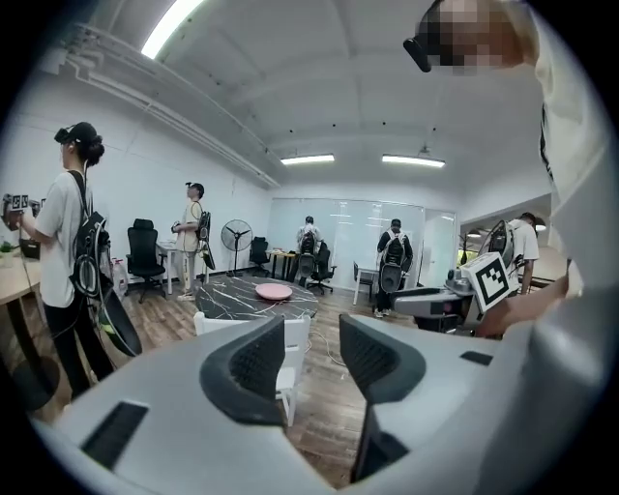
> Tell which is farther away: the spot at <309, 146> or the spot at <213, 194>. Answer in a sentence.
The spot at <309, 146> is further away.
> Which is closer to where the photo was taken from, the spot at <215, 143> or the spot at <188, 254>? Tell me briefly.
Should be the spot at <188, 254>.
> How far do you reckon the spot at <213, 194> is from the spot at <263, 227> in metres? Answer in a sentence.
They're about 1.88 metres apart.
> Which of the spot at <263, 227> and the spot at <225, 142> is at the greater distance from the camera? Answer in a sentence.
I'd go with the spot at <263, 227>.
> What distance is there between the spot at <225, 142> and the spot at <293, 123> in metres? Tell me briefly.
Best guess: 1.56 metres.
> From where this photo was taken, how far away is the spot at <293, 123> in metres? Answer in a sentence.
The camera is 2.72 metres from the spot at <293, 123>.
